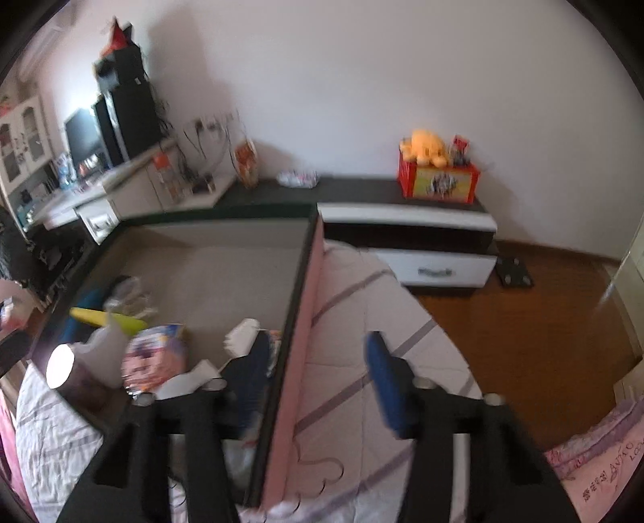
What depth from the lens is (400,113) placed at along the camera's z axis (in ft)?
2.81

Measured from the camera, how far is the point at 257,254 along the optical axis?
0.847 feet

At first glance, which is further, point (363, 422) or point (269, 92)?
point (269, 92)

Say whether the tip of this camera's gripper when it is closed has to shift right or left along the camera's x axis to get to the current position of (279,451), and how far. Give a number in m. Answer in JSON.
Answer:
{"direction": "left", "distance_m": 0.021}

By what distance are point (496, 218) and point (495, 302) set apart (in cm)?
49.9

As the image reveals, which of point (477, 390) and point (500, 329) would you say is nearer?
point (477, 390)

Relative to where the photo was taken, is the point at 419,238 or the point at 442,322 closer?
the point at 419,238

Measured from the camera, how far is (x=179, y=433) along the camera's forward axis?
0.207ft

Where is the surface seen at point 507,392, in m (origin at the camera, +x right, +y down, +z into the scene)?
(0.765, 0.469, 0.695)

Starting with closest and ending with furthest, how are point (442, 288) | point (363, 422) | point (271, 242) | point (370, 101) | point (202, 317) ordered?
1. point (363, 422)
2. point (202, 317)
3. point (271, 242)
4. point (370, 101)
5. point (442, 288)

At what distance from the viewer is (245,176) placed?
3.436 ft

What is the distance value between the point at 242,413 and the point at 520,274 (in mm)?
1571

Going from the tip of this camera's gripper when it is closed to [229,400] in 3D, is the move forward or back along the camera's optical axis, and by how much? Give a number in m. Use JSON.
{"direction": "back", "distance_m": 0.057}

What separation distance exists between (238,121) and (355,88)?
21.34 inches

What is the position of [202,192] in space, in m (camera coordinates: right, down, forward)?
(-0.535, -0.388, 1.024)

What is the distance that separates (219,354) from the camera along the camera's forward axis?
0.592 ft

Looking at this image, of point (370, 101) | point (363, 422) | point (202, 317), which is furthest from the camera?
point (370, 101)

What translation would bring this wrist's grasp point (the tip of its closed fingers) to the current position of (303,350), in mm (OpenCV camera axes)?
(-11, 15, 36)

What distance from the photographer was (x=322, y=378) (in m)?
0.16

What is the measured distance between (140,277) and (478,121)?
1.31m

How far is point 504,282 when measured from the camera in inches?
41.71

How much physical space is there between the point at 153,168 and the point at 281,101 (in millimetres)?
645

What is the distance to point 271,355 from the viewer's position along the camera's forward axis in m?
0.11

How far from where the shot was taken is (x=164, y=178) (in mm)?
873

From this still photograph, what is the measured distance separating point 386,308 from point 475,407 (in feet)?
0.45

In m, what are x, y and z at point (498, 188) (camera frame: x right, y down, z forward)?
(0.963, -0.463, 1.003)

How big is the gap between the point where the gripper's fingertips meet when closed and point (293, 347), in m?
0.02
